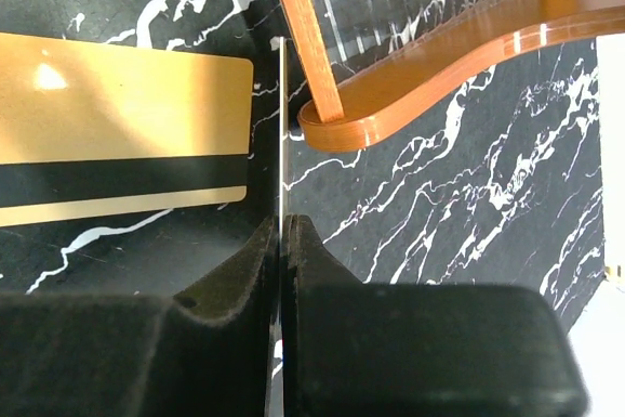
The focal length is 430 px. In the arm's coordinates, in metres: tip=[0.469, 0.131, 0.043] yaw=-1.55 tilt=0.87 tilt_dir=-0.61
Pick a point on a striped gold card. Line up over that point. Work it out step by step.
Striped gold card: at (83, 130)
Where the gripper would land: (247, 203)
Error right in the image ≈ -0.056 m
Error up in the image ≈ 0.032 m
Image right, in the arm's axes = (cos(yaw), sin(yaw)) = (cos(-1.55), sin(-1.55)) = (0.021, -1.000)
Image up, in the arm's axes = (-sin(yaw), cos(yaw)) = (1.000, 0.021)
Move = error right · image right + error up · image up = -0.056 · (0.021, -1.000) + 0.032 · (1.000, 0.021) = (0.031, 0.057) m
Goal = tip + move = (0.469, 0.131) + (0.031, 0.057) = (0.500, 0.188) m
Length of the move = √(0.031² + 0.057²) = 0.065 m
Lined up before moving (within 0.02 m)? 0.065 ≥ 0.02, so no
